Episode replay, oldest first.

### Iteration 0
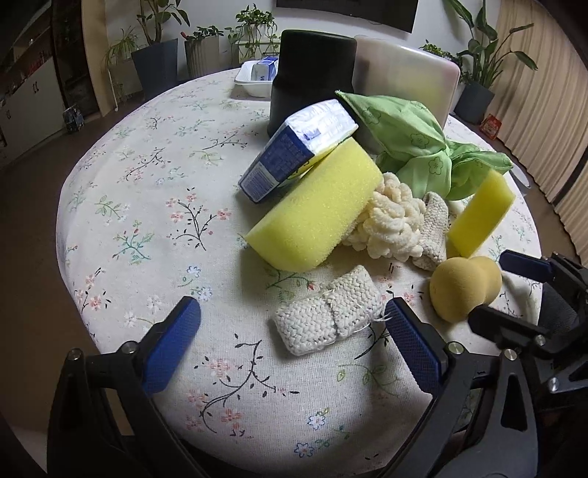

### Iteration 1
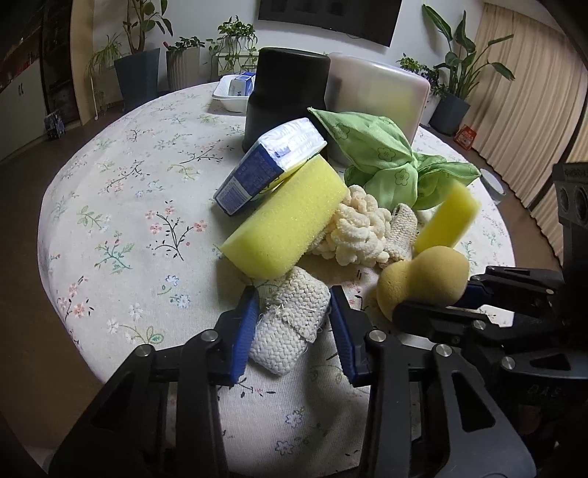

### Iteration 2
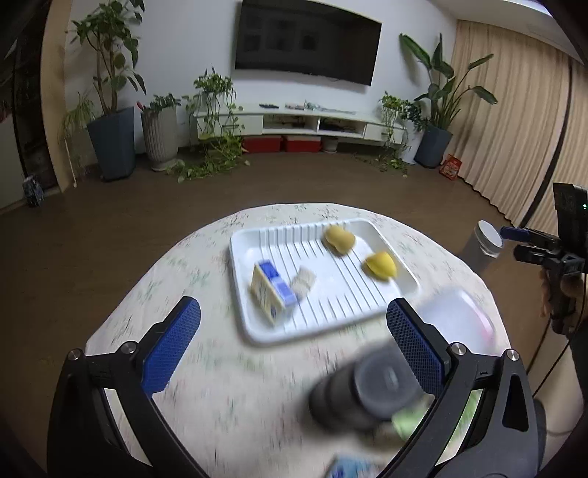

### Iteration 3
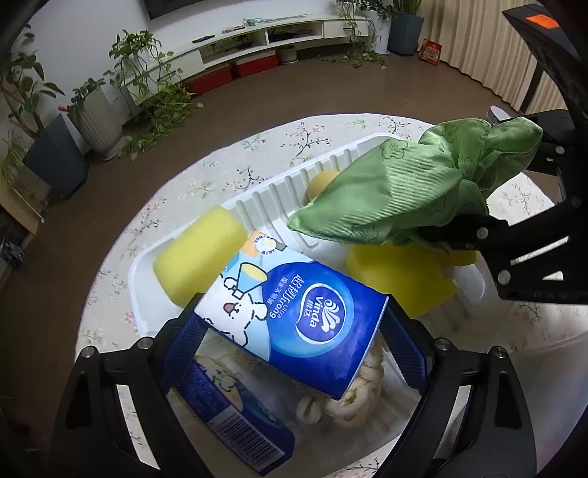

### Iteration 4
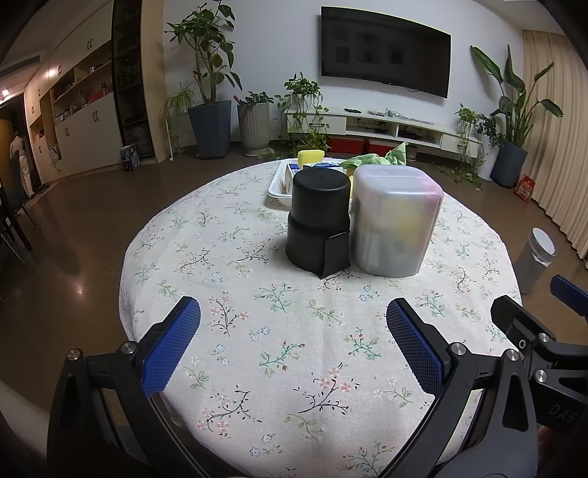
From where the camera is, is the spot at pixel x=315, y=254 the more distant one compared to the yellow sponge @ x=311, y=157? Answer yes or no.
No.
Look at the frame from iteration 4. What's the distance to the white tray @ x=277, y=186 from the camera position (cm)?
43.7 centimetres, roughly.
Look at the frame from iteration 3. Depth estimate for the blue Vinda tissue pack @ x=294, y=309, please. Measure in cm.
It's roughly 8.9 centimetres from the lens.
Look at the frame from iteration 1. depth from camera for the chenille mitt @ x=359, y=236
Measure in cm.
About 11.4 centimetres.
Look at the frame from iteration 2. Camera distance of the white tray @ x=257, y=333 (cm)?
Its depth is about 24.3 centimetres.
